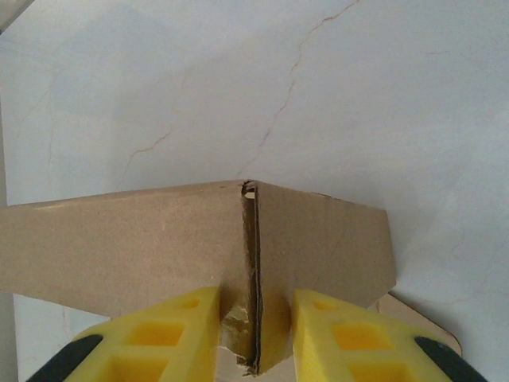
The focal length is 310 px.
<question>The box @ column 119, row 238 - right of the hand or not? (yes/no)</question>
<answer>no</answer>
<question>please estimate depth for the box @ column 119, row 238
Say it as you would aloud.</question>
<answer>twelve centimetres</answer>
